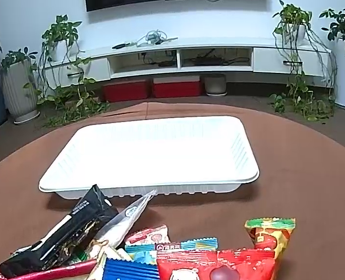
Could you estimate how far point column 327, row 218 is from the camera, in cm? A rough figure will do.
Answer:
28 centimeters
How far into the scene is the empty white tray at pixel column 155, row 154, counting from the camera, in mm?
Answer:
432 millimeters
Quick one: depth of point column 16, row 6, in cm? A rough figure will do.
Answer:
205 centimeters
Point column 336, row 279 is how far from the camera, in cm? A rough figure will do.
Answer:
20 centimeters
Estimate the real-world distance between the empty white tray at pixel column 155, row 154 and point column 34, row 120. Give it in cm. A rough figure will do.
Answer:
217 centimeters
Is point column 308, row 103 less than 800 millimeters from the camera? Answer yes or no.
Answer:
No
